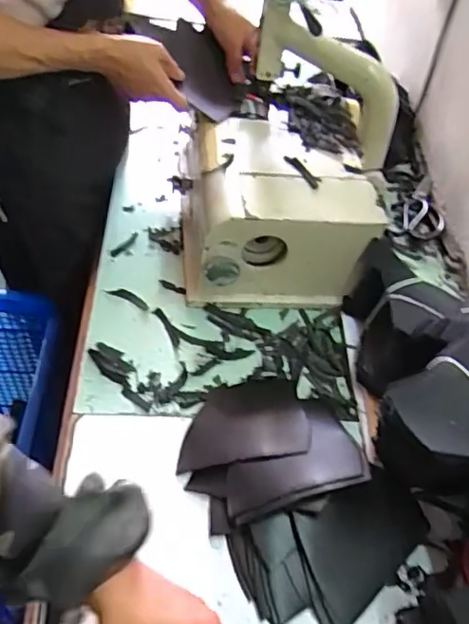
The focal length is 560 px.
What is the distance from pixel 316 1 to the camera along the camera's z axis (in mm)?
1456

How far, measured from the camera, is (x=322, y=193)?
711 mm

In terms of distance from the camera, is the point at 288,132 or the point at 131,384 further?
the point at 288,132

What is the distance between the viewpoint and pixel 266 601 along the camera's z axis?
511 millimetres

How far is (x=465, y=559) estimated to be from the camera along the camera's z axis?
0.534 m

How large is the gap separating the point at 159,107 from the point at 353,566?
77.4 cm

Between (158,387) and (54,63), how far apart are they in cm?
39.8

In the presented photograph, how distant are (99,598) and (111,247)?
51.0cm

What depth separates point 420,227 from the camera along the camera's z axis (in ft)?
2.970

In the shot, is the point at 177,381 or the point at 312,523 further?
the point at 177,381

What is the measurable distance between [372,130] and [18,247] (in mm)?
543

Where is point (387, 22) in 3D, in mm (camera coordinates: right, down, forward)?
(338, -640, 1220)

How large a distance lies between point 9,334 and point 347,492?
0.760 meters

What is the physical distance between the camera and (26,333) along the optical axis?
3.518ft

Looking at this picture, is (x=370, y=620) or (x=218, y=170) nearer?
(x=370, y=620)

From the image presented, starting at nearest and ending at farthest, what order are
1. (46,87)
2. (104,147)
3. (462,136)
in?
(46,87) → (104,147) → (462,136)

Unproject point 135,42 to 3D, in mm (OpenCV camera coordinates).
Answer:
(-128, -348, 717)

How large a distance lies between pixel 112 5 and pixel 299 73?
0.273 metres

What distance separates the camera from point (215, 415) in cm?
63.2

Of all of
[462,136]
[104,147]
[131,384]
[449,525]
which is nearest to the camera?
[449,525]

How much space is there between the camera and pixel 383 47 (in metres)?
1.229

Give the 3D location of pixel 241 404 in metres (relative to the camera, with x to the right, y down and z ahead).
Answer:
(0.008, 0.107, 0.647)

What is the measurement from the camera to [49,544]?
1.143 ft
